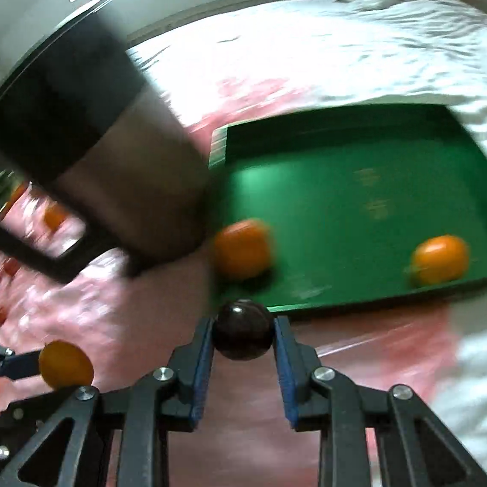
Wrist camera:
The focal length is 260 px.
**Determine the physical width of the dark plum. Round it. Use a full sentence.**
The width of the dark plum is 3 cm.

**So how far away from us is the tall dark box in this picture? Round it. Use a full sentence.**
The photo places the tall dark box at a depth of 13 cm.

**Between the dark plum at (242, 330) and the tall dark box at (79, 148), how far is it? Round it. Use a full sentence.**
The real-world distance between the tall dark box and the dark plum is approximately 14 cm.

